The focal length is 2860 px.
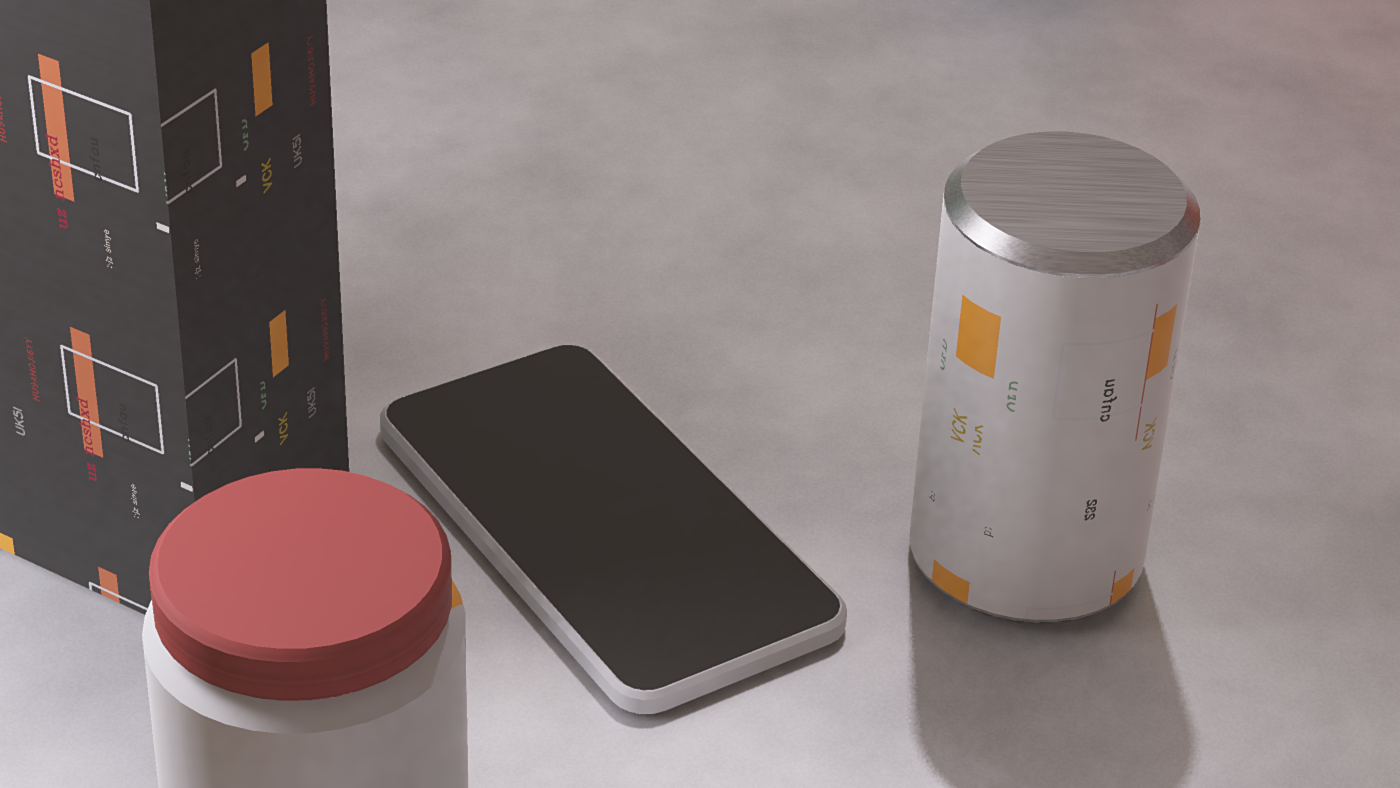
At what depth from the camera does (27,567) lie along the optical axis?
0.787m

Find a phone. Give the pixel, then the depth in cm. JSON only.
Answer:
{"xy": [612, 528], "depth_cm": 79.6}

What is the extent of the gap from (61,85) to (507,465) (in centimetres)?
19.3

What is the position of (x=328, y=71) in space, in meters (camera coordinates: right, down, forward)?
(-0.094, -0.081, 0.722)

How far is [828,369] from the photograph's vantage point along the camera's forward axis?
34.46 inches

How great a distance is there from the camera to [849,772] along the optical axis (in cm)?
73.3

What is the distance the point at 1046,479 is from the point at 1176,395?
0.447ft

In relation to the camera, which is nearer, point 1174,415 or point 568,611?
point 568,611

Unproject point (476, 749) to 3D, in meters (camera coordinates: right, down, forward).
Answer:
(-0.058, 0.091, 0.735)

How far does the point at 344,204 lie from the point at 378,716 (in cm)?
35.0

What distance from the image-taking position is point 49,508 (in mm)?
770

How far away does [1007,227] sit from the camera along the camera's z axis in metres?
0.718

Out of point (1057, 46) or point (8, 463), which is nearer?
point (8, 463)

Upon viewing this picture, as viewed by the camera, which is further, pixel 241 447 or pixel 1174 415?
pixel 1174 415

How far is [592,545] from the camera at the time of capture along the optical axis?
79.0cm

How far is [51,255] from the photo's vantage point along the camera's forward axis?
714mm

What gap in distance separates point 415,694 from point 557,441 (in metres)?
0.210

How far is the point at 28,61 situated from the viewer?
2.235ft
